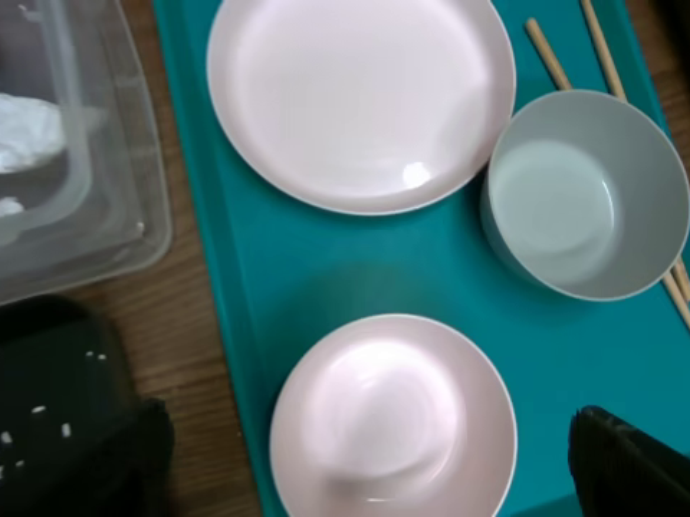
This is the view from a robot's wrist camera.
Could you check if pixel column 358, row 254 is closer to the camera than 50cm? Yes or no?
Yes
How much distance separates the camera from pixel column 672, row 483? (in centimetres) Just the number.
6
Pixel column 672, row 483 and pixel column 268, row 422: distance? (in centimetres) Just the number.
23
I'd like the distance from the camera to pixel column 623, row 438. (in centimetres) Just the number.
7
Work out how far pixel column 588, row 122 is from the camera's viewpoint. (in centimetres) Just the number.
28
Is it more than 20cm from the camera to pixel column 680, row 345? Yes or no?
Yes
I need the actual distance from pixel column 588, row 122 to pixel column 680, row 345, not the on-screen one. (in centimetres) Just the number.
15
Check whether the distance from the camera to pixel column 535, row 178 is below 17cm. Yes or no?
No
